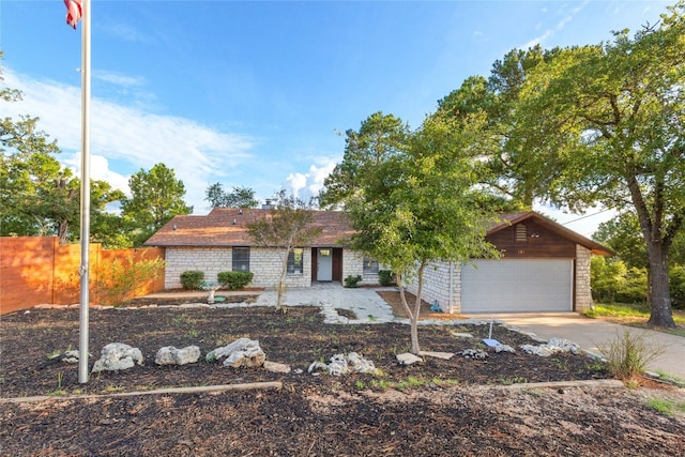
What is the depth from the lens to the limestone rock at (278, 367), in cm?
428.5
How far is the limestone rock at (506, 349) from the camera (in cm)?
537.9
